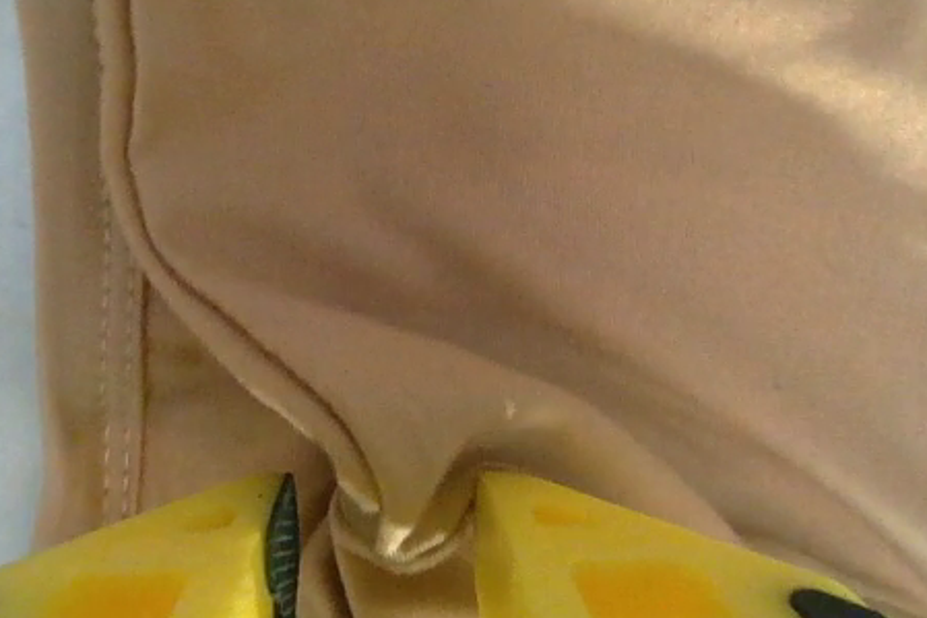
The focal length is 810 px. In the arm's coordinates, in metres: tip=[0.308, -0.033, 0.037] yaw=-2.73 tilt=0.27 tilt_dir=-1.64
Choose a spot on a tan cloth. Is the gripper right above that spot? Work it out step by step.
Tan cloth: pixel (535, 131)
Where the gripper would land: (383, 509)
Gap right in the image ~ 0.020 m
Gap up in the image ~ 0.043 m
Image right, in the arm's axes = (cos(yaw), sin(yaw)) = (cos(-2.73), sin(-2.73)) = (-0.916, -0.400)
Image up, in the arm's axes = (-sin(yaw), cos(yaw)) = (0.400, -0.916)
Move = gap right * image right + gap up * image up = 0.020 * (-0.916, -0.400) + 0.043 * (0.400, -0.916) = (-0.001, -0.047) m
New position = tip + move = (0.308, -0.033) + (-0.001, -0.047) = (0.307, -0.080) m
Length of the move = sqrt((-0.001)**2 + (-0.047)**2) = 0.047 m
Lined up (within 0.02 m)? 0.047 >= 0.02, so no
